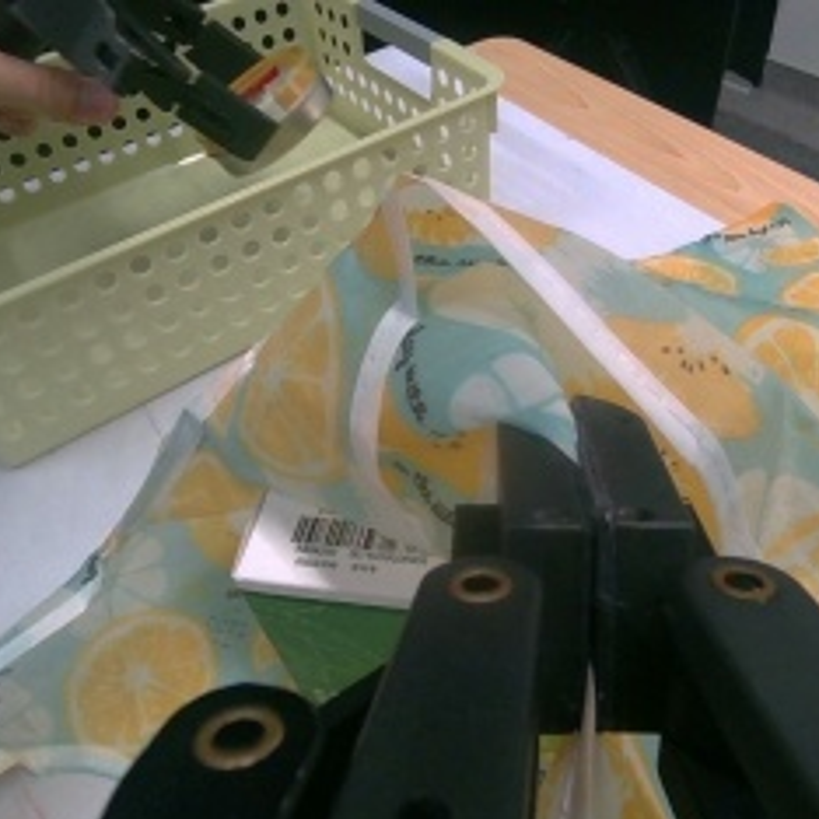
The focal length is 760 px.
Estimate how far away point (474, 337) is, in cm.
13.7
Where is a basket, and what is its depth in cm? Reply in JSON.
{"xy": [92, 264], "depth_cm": 29.0}
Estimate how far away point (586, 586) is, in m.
0.082
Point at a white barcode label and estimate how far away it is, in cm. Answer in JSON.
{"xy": [313, 554], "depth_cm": 17.7}
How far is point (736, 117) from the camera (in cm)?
168.0
